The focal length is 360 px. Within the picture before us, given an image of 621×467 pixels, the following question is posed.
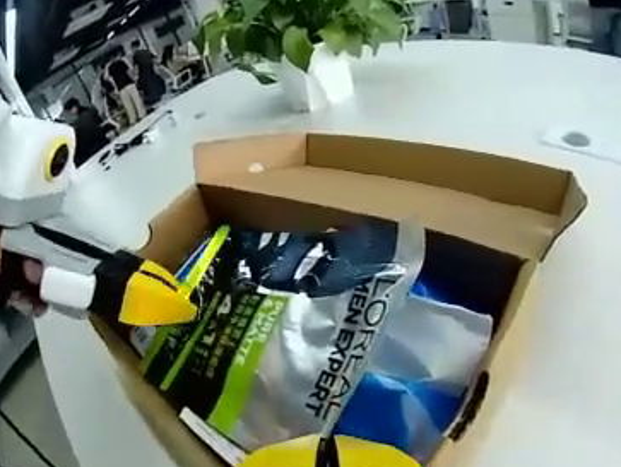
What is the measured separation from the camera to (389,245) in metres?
0.161

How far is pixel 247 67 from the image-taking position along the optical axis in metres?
0.716

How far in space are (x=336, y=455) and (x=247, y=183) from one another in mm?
253

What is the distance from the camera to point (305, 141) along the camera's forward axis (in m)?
0.428

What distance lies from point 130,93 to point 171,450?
5.878 m

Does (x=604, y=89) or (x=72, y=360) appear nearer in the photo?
(x=72, y=360)

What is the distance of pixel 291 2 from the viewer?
50.5 cm

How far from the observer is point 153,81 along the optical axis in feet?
16.376

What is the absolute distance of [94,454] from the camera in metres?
0.229

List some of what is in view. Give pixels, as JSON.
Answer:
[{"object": "open brown cardboard shoe box", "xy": [464, 209]}]

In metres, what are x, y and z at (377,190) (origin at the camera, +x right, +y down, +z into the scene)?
(0.058, -0.038, 0.311)

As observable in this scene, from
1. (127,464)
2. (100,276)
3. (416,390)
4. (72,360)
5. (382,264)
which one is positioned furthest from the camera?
(72,360)

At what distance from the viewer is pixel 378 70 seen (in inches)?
31.03

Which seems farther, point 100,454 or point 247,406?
point 100,454

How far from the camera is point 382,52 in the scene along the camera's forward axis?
37.92 inches

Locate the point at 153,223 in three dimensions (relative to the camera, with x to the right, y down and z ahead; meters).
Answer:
(-0.142, -0.012, 0.306)

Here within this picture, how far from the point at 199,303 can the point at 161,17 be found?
698.0 centimetres

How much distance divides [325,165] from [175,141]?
62.1 cm
